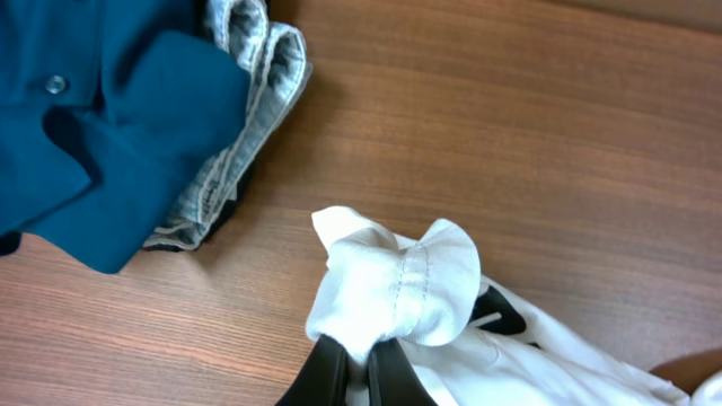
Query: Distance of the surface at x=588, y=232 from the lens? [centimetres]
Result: About 31.5 centimetres.
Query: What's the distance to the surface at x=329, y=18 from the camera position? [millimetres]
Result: Around 338 millimetres.
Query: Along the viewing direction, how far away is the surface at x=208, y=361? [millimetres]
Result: It's roughly 285 millimetres from the lens.
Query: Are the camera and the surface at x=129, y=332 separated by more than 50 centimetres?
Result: No.
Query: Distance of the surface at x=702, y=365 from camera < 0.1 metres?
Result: No.
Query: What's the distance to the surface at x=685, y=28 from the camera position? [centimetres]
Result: About 35.1 centimetres.
